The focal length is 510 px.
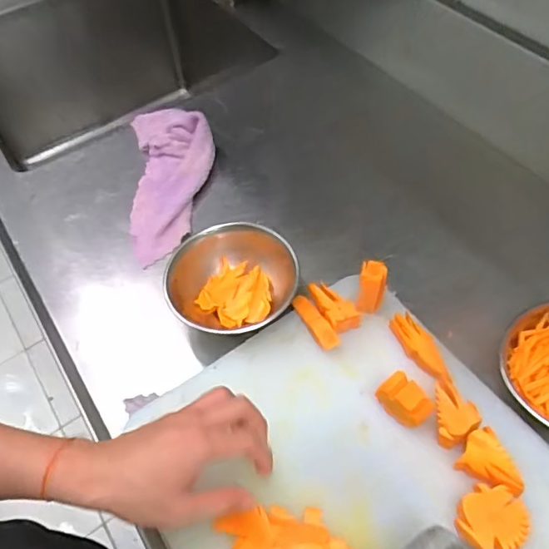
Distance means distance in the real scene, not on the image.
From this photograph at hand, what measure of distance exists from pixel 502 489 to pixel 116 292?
494 mm

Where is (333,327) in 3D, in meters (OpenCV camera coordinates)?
(0.065, 0.059, 0.570)

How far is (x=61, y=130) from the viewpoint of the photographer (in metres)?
1.348

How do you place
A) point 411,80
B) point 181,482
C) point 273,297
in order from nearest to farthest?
point 181,482
point 273,297
point 411,80

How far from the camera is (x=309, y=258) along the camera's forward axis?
2.272ft

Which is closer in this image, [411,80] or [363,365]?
[363,365]

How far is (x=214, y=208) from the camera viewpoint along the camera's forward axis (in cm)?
75.2

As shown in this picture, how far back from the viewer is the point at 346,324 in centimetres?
57.2

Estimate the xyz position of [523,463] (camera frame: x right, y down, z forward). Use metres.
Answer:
(0.238, 0.181, 0.492)

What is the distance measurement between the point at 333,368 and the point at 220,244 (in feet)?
0.697

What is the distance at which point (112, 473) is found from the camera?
38.7 centimetres

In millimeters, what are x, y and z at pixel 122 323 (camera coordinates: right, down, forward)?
(-191, 62, 649)

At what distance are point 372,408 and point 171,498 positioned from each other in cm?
23.3

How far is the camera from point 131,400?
57.7cm

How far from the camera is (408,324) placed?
21.96 inches

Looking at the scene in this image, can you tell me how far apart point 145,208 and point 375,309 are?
0.371 metres

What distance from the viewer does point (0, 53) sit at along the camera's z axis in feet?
3.903

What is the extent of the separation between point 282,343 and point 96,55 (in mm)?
1013

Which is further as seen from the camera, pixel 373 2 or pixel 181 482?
pixel 373 2

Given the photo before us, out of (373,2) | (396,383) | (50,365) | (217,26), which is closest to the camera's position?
(396,383)

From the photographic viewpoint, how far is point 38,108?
4.215ft

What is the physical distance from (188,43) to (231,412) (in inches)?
39.86

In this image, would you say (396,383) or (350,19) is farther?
(350,19)
